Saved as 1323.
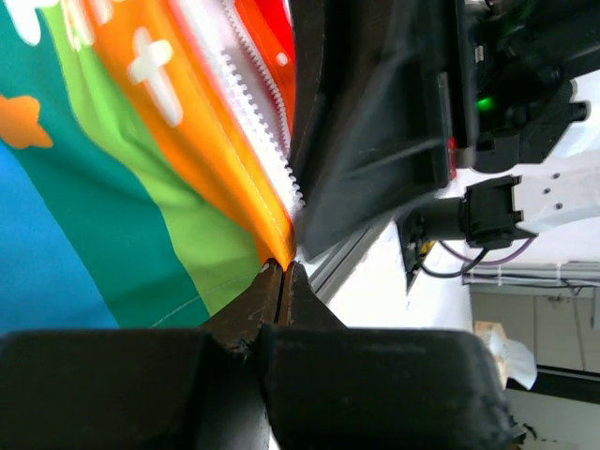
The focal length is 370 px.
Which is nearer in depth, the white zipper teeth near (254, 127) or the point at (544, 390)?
Pretty sure it's the white zipper teeth near (254, 127).
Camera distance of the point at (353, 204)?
Close to 15.1 cm.
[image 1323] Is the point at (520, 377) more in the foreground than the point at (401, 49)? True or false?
False
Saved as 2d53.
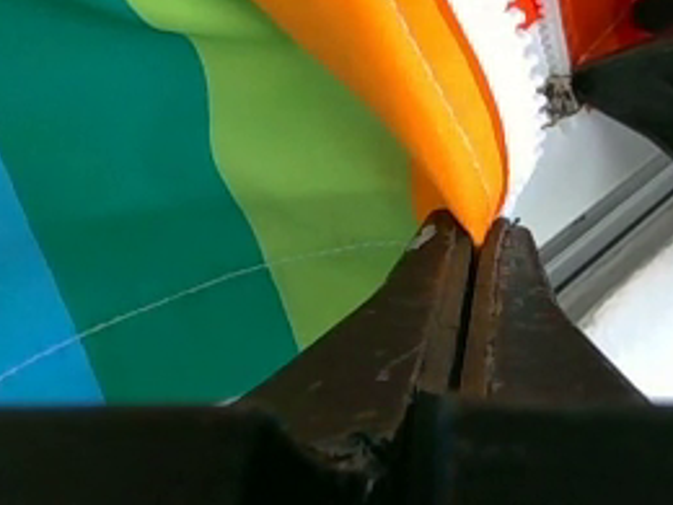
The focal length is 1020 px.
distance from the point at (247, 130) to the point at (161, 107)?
Close to 1.8 cm.
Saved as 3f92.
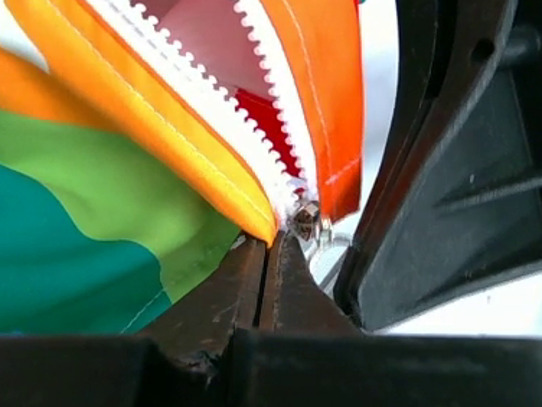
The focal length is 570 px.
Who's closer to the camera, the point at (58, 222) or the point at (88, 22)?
Looks like the point at (88, 22).
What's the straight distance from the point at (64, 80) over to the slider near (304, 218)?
~6.7 cm
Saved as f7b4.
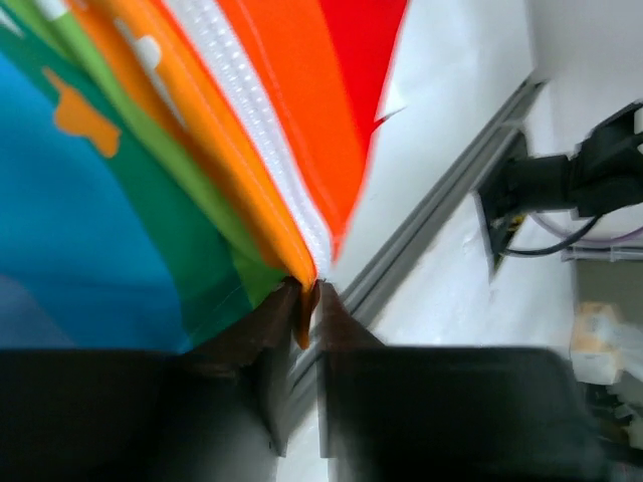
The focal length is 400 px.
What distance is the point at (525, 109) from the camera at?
It's 52.5 cm away.
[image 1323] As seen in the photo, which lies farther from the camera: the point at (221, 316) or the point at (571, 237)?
The point at (571, 237) is further away.
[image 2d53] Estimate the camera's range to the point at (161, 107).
It's roughly 20.1 cm from the lens.
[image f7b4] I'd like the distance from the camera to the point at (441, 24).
Its depth is about 34.3 cm.
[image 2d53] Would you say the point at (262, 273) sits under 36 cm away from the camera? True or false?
True
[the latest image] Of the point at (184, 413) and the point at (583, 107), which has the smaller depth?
the point at (184, 413)
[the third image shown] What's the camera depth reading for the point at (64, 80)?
Roughly 13.6 cm from the viewpoint.
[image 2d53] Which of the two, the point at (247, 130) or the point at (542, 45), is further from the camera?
The point at (542, 45), by depth.
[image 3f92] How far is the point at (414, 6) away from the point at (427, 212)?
Close to 7.5 cm.
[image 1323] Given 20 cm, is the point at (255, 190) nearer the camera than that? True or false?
True
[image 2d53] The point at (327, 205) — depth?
Approximately 21.8 cm.
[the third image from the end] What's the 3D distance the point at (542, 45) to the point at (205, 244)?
~13.8 cm
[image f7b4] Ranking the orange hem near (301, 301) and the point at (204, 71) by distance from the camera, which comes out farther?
Looks like the orange hem near (301, 301).
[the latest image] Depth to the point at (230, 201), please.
I'd say 14.4 cm.
